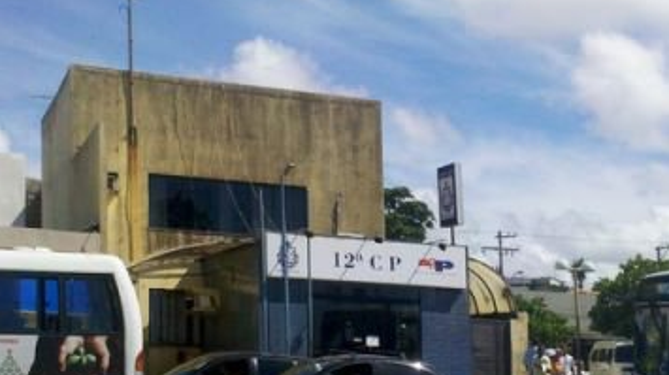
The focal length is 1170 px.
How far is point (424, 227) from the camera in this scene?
64.7m

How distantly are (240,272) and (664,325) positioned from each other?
37.9 feet

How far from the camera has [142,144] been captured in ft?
108

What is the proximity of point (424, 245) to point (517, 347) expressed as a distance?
427cm

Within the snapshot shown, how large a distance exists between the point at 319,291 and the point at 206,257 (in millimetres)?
3919

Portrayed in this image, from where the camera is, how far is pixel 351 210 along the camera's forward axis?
35781 mm

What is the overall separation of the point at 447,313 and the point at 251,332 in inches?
214

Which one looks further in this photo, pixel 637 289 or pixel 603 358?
pixel 603 358

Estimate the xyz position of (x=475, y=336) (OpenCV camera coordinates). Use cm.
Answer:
(384, 405, 3162)

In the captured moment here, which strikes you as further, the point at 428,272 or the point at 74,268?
the point at 428,272

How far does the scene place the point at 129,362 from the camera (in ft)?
52.8

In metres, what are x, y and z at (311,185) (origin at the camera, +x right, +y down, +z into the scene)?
(-0.69, -0.05, 35.33)

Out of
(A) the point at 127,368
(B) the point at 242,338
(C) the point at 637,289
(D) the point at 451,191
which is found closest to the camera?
(A) the point at 127,368

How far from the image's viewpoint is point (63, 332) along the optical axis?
52.3 ft

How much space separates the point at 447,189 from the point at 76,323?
20.1 m

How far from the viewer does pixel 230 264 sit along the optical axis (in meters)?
30.2

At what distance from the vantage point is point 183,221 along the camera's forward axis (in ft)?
110

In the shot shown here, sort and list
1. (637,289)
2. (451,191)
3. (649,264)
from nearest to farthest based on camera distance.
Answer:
(637,289)
(451,191)
(649,264)

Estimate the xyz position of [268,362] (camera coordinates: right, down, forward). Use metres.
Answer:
(-1.15, 3.07, 20.31)

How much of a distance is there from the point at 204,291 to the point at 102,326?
1490 cm

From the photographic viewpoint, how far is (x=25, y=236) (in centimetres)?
2893

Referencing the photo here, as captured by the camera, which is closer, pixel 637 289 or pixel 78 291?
pixel 78 291

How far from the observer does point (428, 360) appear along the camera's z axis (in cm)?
3026
